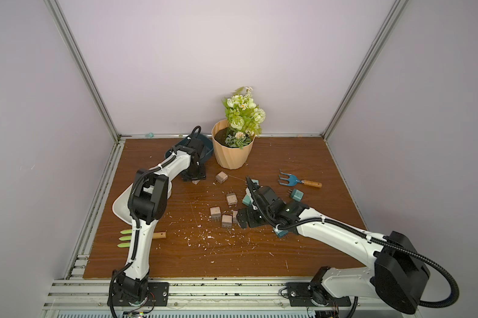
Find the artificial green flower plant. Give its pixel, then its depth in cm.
(245, 118), 91.9 cm
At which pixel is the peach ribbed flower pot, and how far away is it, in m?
(230, 157), 0.991 m
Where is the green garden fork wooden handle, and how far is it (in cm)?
(156, 235), 86.5 cm
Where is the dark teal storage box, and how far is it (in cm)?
(206, 141), 113.8 cm
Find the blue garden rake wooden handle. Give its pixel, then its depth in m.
(293, 180), 1.047 m
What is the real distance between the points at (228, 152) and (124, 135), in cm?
67.4
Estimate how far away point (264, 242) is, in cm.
86.4
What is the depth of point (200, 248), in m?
0.848
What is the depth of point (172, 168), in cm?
67.1
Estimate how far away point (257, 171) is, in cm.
108.1
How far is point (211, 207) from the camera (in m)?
0.944
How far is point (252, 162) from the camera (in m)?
1.118
